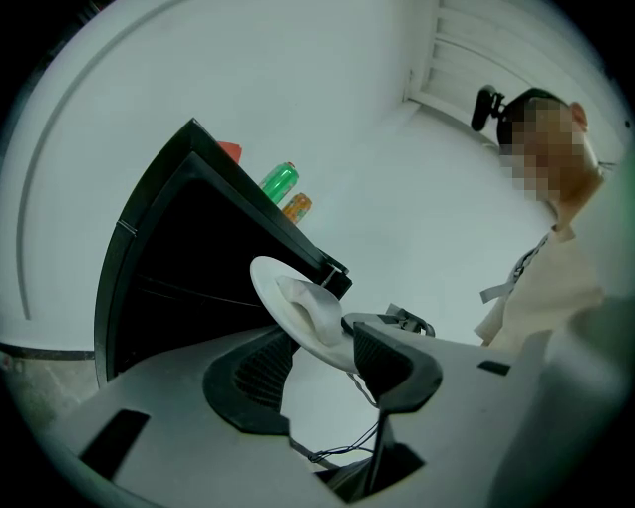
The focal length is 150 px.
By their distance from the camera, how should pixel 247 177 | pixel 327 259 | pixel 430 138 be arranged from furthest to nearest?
pixel 430 138
pixel 327 259
pixel 247 177

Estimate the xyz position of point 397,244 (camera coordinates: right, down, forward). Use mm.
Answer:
(403, -48, 705)

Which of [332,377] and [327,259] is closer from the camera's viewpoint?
[327,259]

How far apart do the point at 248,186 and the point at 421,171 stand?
3.462 feet

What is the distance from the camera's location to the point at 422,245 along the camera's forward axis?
0.68m

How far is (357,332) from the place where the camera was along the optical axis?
86mm

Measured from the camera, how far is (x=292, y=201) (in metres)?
0.43

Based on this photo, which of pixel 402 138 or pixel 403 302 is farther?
pixel 402 138

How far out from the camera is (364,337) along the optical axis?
0.262ft

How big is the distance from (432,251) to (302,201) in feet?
2.27

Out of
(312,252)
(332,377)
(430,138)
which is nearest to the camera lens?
(312,252)

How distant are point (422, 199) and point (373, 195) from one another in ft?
0.96

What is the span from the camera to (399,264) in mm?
684

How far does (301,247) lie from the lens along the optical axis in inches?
10.11

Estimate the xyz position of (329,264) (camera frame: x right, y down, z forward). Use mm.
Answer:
(29, 25, 358)

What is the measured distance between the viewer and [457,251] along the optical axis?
24.98 inches

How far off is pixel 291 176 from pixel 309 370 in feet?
2.77

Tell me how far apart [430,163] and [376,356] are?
119.6 cm

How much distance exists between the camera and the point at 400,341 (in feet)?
0.20

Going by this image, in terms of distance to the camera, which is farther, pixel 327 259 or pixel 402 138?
pixel 402 138

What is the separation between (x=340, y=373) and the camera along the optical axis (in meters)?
0.63

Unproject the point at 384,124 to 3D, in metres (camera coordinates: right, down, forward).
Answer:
(0.505, -0.992, 0.868)

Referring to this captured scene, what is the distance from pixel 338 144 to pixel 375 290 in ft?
2.58
